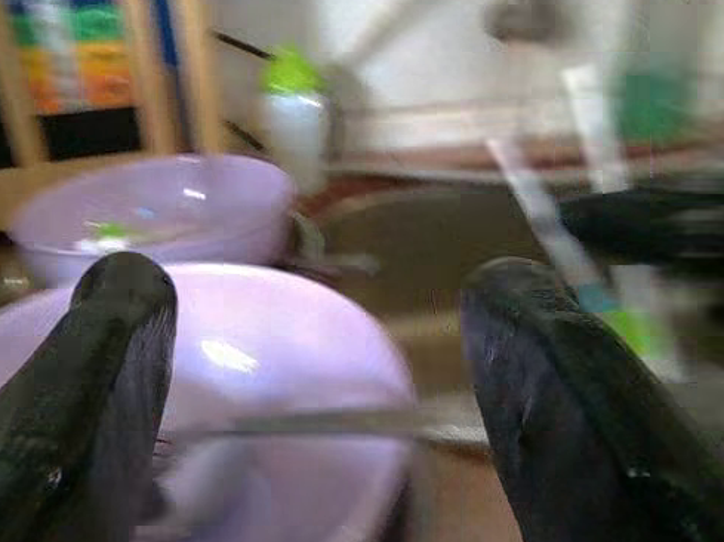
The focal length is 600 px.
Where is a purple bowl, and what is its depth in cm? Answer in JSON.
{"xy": [209, 209], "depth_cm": 35.7}
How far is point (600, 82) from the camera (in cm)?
56.2
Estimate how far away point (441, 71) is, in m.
0.548
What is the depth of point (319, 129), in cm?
46.4
